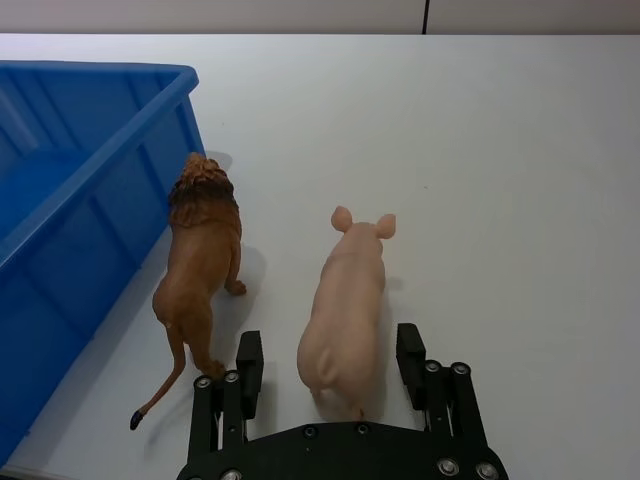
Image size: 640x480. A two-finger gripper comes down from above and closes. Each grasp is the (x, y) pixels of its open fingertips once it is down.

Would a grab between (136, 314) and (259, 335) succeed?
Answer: Yes

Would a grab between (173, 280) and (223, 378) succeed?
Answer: No

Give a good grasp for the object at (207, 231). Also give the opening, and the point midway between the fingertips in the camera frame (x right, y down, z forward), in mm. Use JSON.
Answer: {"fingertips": [[136, 235], [271, 260]], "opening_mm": 73, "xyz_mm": [-57, 4, 190]}

